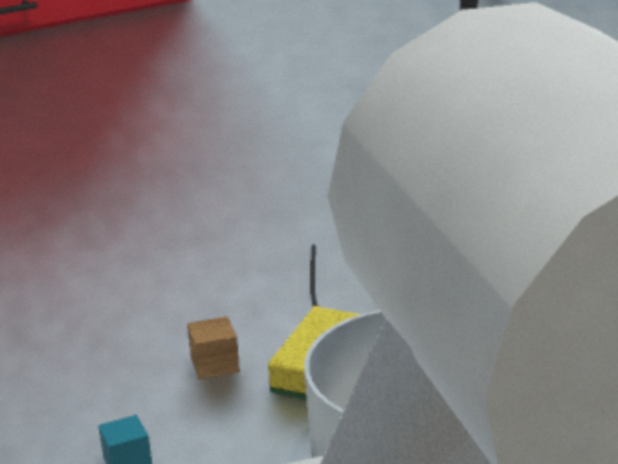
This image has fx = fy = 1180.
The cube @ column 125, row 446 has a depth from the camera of 36.5 in.
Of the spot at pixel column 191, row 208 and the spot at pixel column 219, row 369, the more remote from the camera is the spot at pixel column 191, row 208.
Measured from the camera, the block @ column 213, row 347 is 41.4 in away.
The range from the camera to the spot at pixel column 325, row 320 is 42.7 in.
